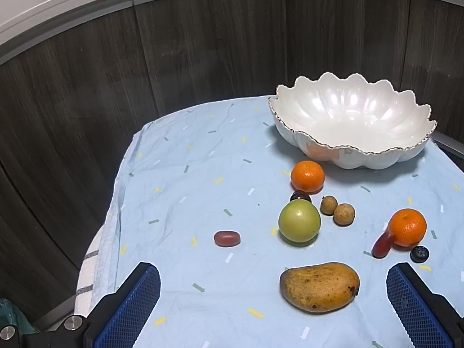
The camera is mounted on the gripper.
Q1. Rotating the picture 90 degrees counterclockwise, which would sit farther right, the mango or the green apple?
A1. the mango

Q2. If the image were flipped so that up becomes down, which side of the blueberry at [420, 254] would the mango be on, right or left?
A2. left

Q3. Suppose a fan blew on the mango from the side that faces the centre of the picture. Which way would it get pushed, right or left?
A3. right

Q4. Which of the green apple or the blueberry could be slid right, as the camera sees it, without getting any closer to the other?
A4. the blueberry

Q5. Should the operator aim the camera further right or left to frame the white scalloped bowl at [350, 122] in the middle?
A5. right

